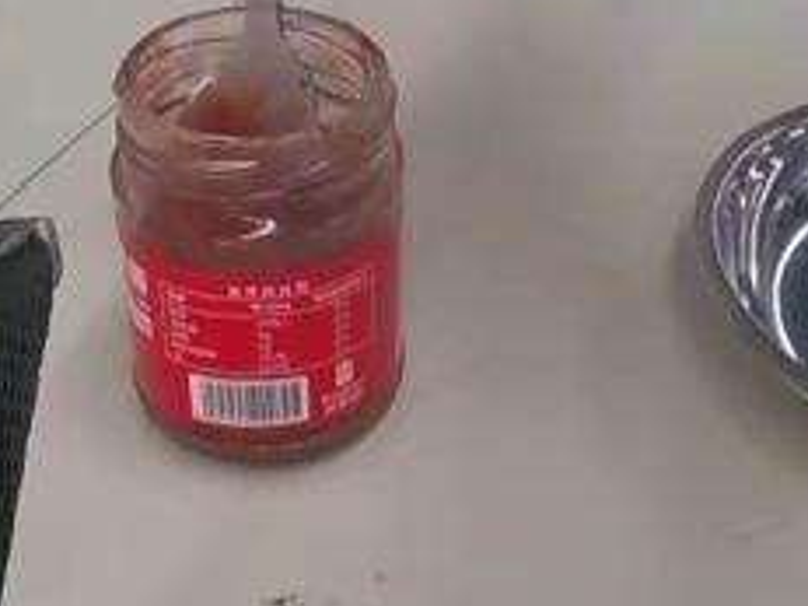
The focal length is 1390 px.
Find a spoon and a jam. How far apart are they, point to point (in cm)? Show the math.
Spoon: at (271, 8), depth ≈ 26.8 cm
Jam: at (257, 236), depth ≈ 24.6 cm
Gap across the image ≈ 4.2 cm
Depth gap = 26.8 − 24.6 = 2.2 cm
Distance = √(gap across the image² + depth gap²) = √(4.2² + 2.2²) = 4.7 cm
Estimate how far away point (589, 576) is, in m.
0.259
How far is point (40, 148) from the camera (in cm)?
37.0
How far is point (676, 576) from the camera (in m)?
0.259
